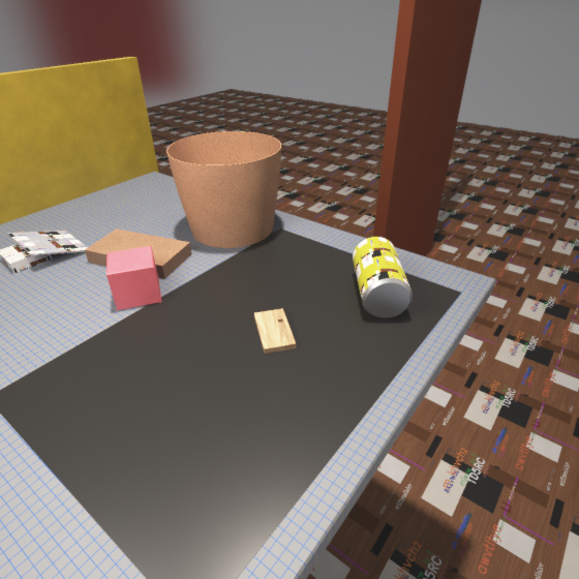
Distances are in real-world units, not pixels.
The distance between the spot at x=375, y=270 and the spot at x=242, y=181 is 26 cm.
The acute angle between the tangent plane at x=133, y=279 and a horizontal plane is 90 degrees.
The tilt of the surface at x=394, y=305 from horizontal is 90 degrees.
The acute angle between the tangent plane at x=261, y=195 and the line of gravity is 7 degrees.
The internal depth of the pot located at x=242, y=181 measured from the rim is 15 cm.
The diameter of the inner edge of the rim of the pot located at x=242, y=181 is 19 cm.
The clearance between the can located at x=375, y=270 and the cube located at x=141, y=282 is 28 cm.
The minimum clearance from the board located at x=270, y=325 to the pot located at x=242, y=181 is 20 cm.
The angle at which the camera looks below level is 35 degrees.
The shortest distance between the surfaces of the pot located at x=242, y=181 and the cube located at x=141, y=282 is 11 cm.
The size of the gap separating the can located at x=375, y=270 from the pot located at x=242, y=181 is 18 cm.
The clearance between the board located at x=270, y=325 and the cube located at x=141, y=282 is 14 cm.
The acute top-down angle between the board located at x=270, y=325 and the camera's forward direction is 13 degrees.
